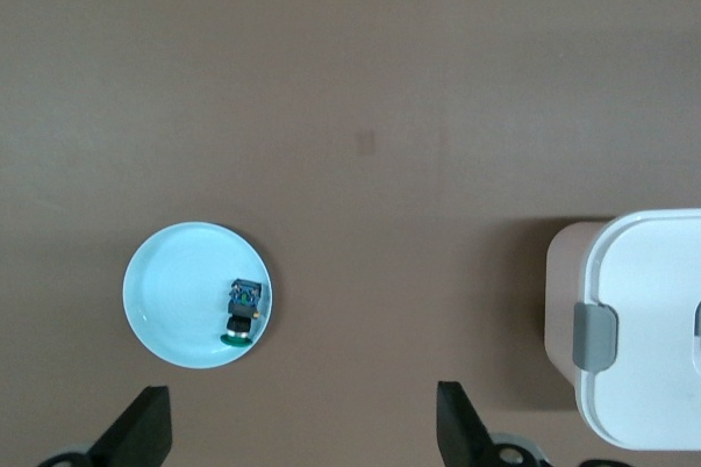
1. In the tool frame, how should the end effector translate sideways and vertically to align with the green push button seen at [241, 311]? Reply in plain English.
The alignment correction needed for the green push button seen at [241, 311] in gripper coordinates is 10.4 centimeters to the left and 8.1 centimeters down.
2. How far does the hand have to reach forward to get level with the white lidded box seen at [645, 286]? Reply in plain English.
Along the tool axis, the white lidded box seen at [645, 286] sits beyond the tool tip by 25.1 centimeters.
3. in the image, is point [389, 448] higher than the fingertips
No.
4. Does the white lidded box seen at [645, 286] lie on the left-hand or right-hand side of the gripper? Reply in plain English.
To reach the white lidded box seen at [645, 286], the hand has to go right.
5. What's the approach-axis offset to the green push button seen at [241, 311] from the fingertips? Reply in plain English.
For the fingertips to be even with the green push button seen at [241, 311], the arm must advance 37.4 centimeters.
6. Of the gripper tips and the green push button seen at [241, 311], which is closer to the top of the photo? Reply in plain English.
The green push button seen at [241, 311] is nearer the top of the photo than the gripper tips.
